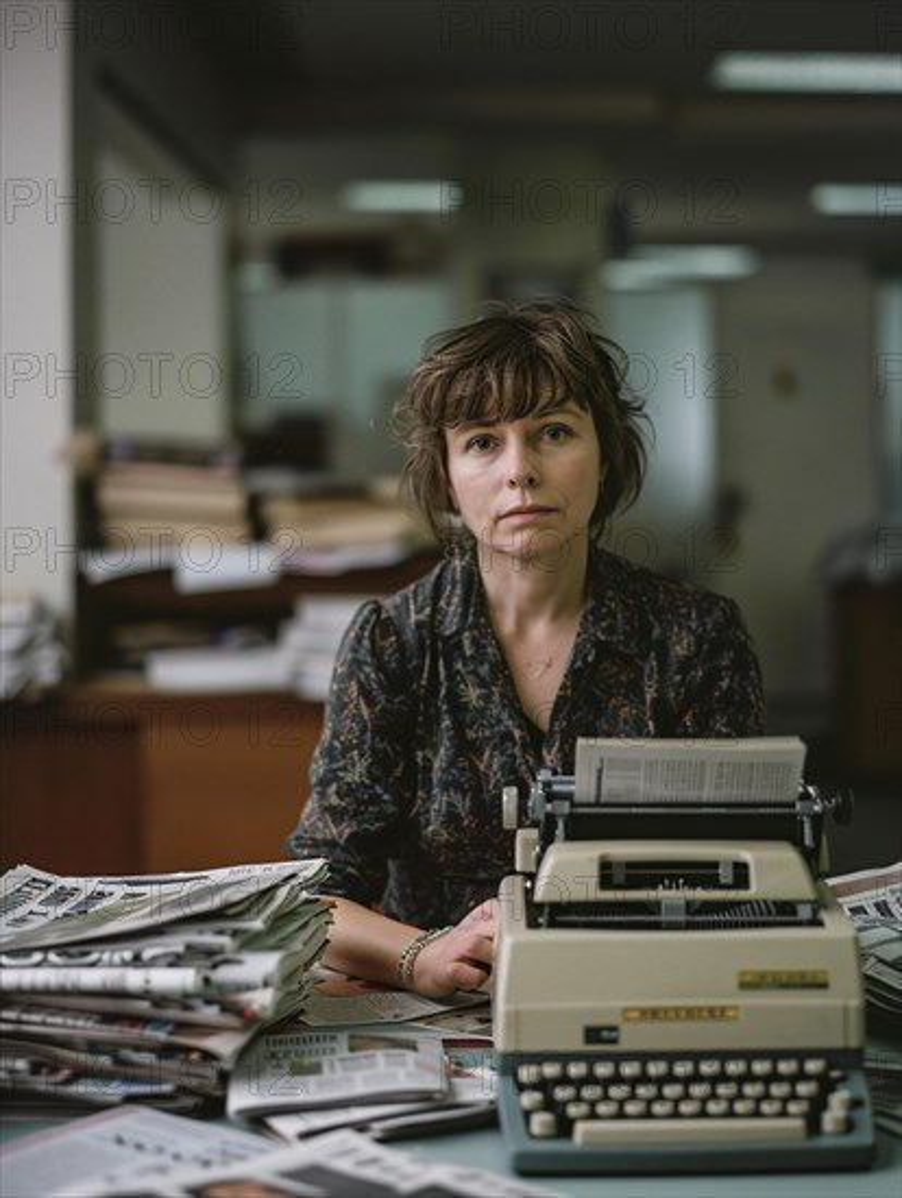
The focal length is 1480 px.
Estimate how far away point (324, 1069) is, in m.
1.25
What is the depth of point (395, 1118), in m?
1.19
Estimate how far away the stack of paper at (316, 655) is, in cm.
322.7
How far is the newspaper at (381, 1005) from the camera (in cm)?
152.4
